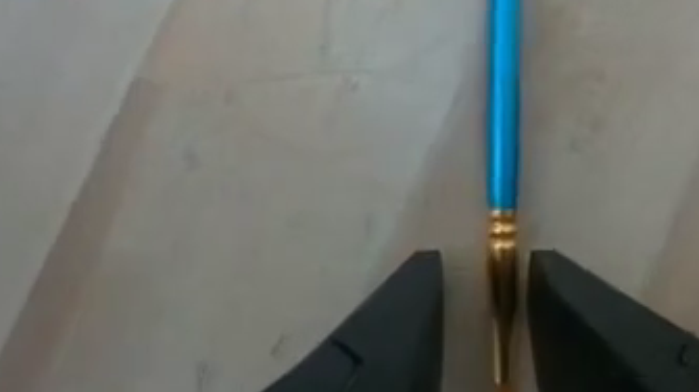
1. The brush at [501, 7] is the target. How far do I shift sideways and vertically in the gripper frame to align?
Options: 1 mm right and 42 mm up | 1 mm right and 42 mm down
1 mm right and 42 mm up
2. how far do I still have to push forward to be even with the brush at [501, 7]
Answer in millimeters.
5 mm.
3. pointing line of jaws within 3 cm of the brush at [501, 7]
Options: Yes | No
No
